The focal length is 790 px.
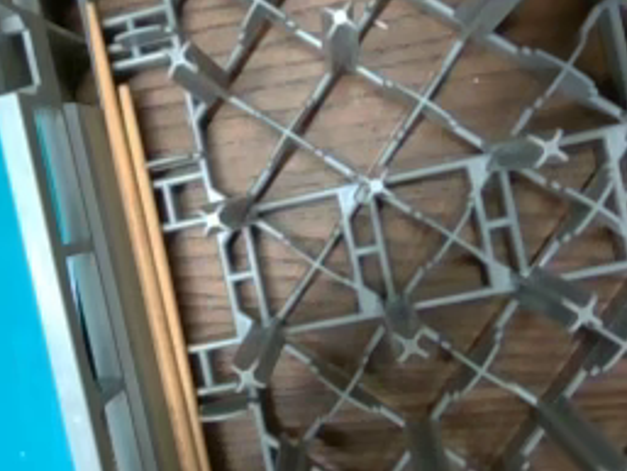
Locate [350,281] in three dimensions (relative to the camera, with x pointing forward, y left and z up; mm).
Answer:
(330, -14, -19)

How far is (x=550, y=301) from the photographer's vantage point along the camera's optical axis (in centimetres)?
31.1

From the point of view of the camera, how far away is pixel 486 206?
0.328 m

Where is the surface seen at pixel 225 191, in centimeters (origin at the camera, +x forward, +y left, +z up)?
(33.5, 3.8, 1.9)

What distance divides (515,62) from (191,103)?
0.427ft

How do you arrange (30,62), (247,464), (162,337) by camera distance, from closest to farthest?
(30,62) → (162,337) → (247,464)

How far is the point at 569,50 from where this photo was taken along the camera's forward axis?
0.326m

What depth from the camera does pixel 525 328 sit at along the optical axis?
336 mm

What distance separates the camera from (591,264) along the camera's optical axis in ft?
1.083

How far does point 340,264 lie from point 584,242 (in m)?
0.096

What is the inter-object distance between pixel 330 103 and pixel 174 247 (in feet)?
0.293

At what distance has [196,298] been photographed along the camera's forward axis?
1.107ft

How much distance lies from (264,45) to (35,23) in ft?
0.334

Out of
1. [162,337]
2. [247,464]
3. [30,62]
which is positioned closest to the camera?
[30,62]

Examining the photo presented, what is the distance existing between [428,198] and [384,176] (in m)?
0.020

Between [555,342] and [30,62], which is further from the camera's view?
[555,342]

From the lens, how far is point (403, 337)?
283mm

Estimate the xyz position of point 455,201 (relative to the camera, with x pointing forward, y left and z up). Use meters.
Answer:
(0.329, -0.055, 0.014)

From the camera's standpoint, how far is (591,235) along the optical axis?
1.082ft

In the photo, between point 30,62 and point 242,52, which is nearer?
point 30,62

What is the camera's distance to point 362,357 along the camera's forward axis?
0.336 metres

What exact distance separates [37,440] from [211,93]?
0.177 metres
